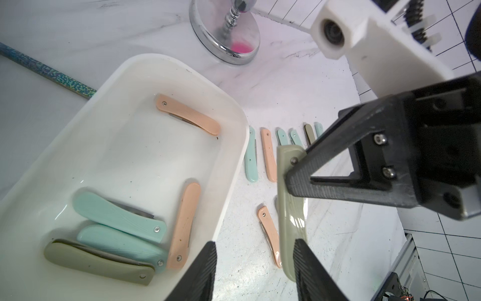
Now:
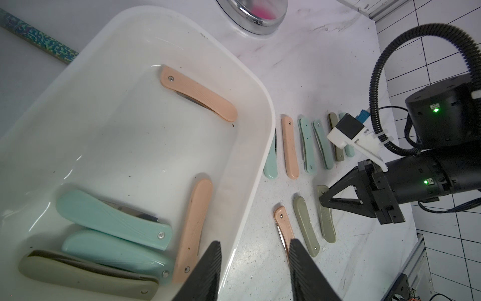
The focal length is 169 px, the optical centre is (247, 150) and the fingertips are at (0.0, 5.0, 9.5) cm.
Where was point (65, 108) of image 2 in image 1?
[84, 129]
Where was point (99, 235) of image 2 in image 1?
[106, 229]
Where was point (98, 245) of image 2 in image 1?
[105, 237]
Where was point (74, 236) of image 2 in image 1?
[87, 229]
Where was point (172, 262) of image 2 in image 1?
[166, 253]
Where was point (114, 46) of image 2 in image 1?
[121, 82]
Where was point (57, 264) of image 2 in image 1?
[74, 250]
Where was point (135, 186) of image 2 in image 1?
[135, 189]
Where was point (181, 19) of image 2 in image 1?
[171, 60]
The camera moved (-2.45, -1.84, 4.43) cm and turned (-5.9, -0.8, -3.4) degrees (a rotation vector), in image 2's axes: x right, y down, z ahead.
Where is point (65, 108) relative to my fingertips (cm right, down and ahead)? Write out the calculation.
Match in image 1: (84, 129)
Lens distortion: small
Without the rotation = (84, 129) rotated by (5.9, 0.8, 3.4) degrees = (87, 102)
Disparity in x = 87 - 65 = 22 px
Pixels from centre = 87 - 247 = -160 px
Depth = (focal length × move right - pixels from centre × move ahead) / disparity = (169 × (-2.45) - (-160) × 4.43) / 22 = (-414.05 - (-708.8)) / 22 = 294.75 / 22 = 13.4 cm
Right of the camera = (x - centre x) × depth / focal length = (65 - 247) × 13.4 / 169 = -14.4 cm
Down from the camera = (y - centre y) × depth / focal length = (108 - 150) × 13.4 / 169 = -3.3 cm
From the fingertips = (right, down, depth) - fingertips = (-14.4, -3.3, 13.4) - (0.0, 5.0, 9.5) = (-14.4, -8.3, 3.9) cm
If I closed now, would that point be between the fingertips? no
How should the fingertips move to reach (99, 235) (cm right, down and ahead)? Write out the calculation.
Match in image 1: (106, 229)
Lens distortion: small
Without the rotation = (106, 229) rotated by (5.9, 0.8, 3.4) degrees = (112, 200)
Disparity in y = 200 - 235 = -35 px
Pixels from centre = 200 - 150 = 50 px
Depth = (focal length × move down - pixels from centre × move ahead) / disparity = (169 × (-1.84) - 50 × 4.43) / (-35) = (-310.96 - 221.5) / (-35) = -532.46 / (-35) = 15.2 cm
Right of the camera ≈ -13.4 cm
Down from the camera ≈ 7.1 cm
From the fingertips = (right, down, depth) - fingertips = (-13.4, 7.1, 15.2) - (0.0, 5.0, 9.5) = (-13.4, 2.1, 5.7) cm
If I closed now, would that point be between the fingertips? no
